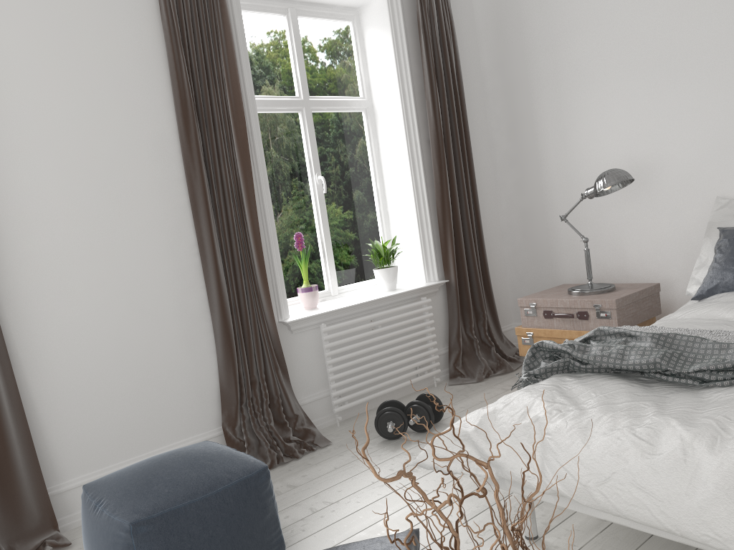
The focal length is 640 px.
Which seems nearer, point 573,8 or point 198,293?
point 198,293

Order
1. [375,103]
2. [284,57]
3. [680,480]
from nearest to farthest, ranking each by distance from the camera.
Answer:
[680,480] < [284,57] < [375,103]

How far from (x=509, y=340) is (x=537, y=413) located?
274 cm

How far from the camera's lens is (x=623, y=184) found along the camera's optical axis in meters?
3.62

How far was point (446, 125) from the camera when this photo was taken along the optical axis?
4280 mm

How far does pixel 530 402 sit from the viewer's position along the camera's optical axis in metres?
2.09

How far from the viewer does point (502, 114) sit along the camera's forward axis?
4.63 meters

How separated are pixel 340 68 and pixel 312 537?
3.06 meters

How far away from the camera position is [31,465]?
2684 mm

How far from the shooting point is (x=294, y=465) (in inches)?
126

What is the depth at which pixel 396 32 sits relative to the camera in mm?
4200

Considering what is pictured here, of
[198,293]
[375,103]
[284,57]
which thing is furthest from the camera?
[375,103]

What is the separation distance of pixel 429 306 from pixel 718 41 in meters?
2.23

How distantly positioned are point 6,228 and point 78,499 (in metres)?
1.25

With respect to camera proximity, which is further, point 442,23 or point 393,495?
point 442,23

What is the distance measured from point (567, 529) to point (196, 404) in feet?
6.17

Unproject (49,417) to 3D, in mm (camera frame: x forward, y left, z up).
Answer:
(2803, 1399, -627)

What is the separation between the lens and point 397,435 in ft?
11.0

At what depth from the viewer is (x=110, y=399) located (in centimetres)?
297

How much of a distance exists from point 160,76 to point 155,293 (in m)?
1.08

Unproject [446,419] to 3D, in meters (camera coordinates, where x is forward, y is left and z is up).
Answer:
(3.56, -0.45, -0.81)

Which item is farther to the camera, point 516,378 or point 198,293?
point 516,378

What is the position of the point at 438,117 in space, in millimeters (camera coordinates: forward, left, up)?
(4244, -476, 1050)
